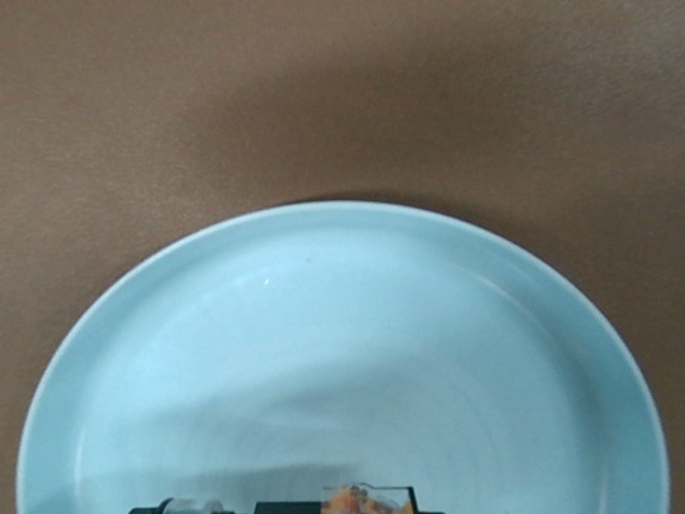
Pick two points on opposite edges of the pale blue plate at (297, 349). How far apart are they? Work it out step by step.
Actual size ≈ 16.7 cm
Edges: (44, 375), (659, 428)
Size in the image = √((659 − 44)² + (428 − 375)²) = 617 px
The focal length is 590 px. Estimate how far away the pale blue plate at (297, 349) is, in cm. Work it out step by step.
Depth = focal length × actual size ÷ size in the image = 590 × 16.7 ÷ 617 = 16.0 cm
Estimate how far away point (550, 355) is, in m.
0.165
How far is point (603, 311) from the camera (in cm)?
17.2
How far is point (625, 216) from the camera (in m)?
0.164
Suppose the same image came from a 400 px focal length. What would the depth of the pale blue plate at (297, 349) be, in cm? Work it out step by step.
Depth = focal length × actual size ÷ size in the image = 400 × 16.7 ÷ 617 = 10.8 cm
